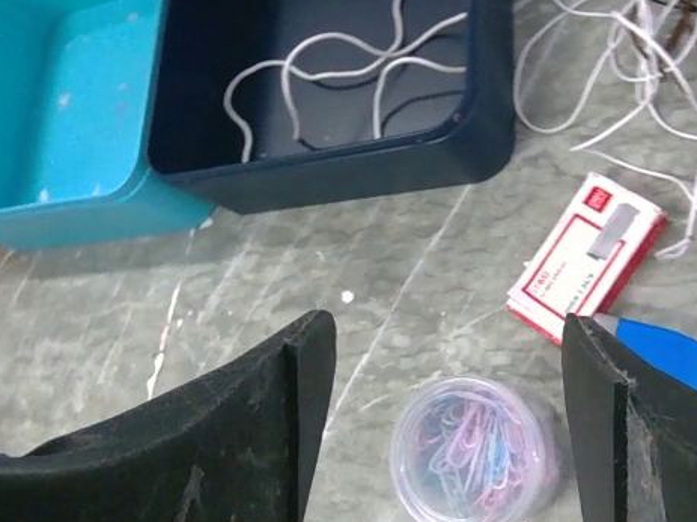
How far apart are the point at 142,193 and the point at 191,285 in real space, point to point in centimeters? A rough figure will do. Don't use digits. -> Six centimetres.
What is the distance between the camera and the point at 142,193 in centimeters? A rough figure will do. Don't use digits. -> Thirty-seven centimetres.
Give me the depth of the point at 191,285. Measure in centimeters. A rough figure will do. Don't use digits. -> Forty centimetres.
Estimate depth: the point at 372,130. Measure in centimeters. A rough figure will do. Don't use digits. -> Thirty-six centimetres.
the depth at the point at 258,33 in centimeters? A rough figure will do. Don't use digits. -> Forty-two centimetres.
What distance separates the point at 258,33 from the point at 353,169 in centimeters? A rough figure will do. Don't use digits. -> Sixteen centimetres.
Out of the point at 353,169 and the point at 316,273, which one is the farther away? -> The point at 316,273.
